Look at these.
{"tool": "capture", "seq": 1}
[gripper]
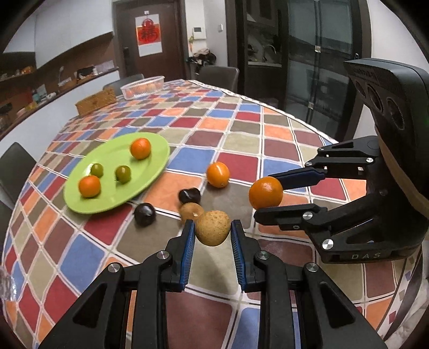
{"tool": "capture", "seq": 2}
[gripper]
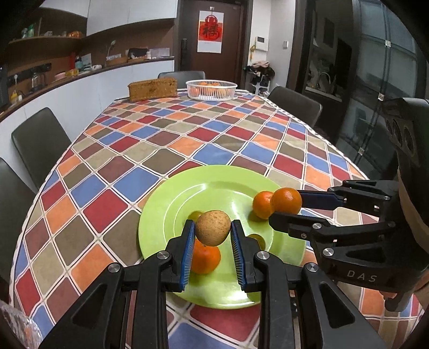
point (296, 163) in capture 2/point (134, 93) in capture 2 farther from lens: Point (134, 93) in capture 2.
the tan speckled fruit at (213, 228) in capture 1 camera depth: 0.113 m.
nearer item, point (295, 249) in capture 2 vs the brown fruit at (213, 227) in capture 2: The brown fruit at (213, 227) in capture 2.
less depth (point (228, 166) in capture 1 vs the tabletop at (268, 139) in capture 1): Point (228, 166) in capture 1.
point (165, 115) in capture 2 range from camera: 0.528 m.
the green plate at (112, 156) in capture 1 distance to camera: 0.296 m.
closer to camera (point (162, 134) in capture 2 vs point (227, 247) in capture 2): Point (227, 247) in capture 2.
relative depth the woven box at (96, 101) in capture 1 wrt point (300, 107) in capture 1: -0.492 m.
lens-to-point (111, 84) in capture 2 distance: 1.307 m.
